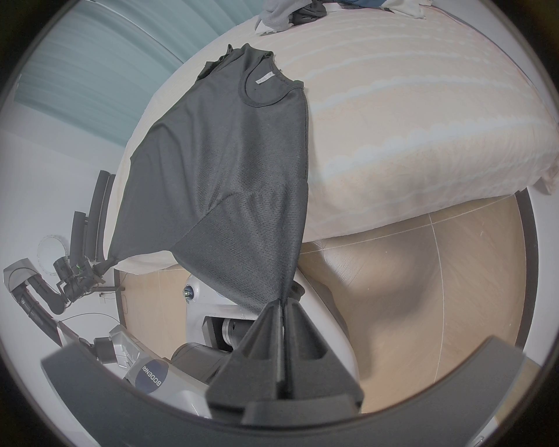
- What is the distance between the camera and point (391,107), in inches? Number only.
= 4.1
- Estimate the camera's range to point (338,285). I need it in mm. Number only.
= 467
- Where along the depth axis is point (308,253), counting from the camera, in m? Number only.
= 0.530
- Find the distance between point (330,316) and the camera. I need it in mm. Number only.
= 277
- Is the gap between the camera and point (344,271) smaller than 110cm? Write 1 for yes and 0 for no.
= 1
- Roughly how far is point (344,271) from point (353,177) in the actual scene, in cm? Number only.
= 42.3
